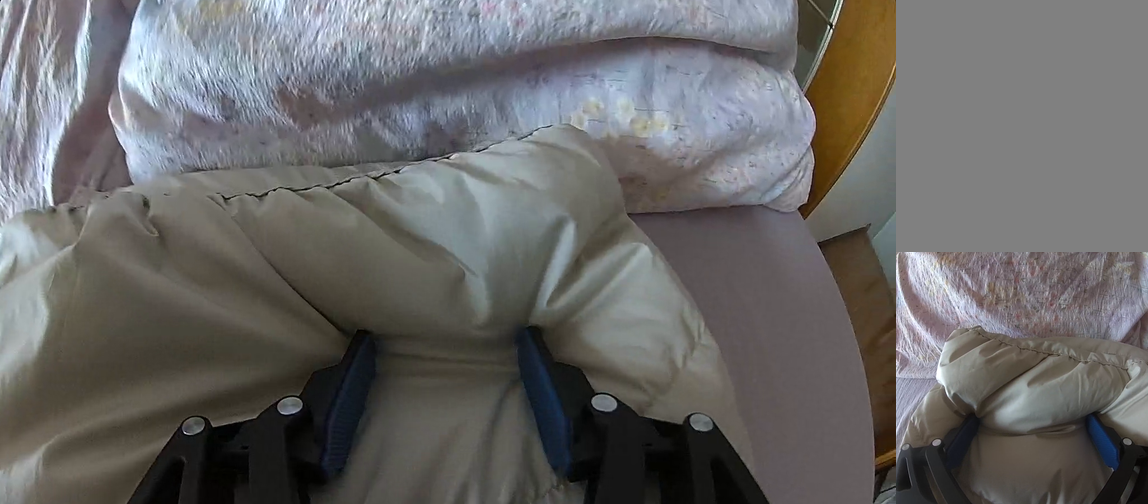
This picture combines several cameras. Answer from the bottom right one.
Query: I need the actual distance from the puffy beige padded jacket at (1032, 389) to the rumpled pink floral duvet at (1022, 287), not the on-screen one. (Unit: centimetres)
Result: Roughly 37.3 cm in a straight line.
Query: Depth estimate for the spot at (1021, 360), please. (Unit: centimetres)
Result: Approximately 10.1 cm.
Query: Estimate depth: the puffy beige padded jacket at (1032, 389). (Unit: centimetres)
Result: It's roughly 9.2 cm from the lens.
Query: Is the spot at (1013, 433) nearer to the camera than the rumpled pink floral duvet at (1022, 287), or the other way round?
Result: That's the spot at (1013, 433).
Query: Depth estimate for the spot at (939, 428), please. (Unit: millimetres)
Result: Looks like 83 mm.
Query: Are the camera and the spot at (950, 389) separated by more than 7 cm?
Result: Yes
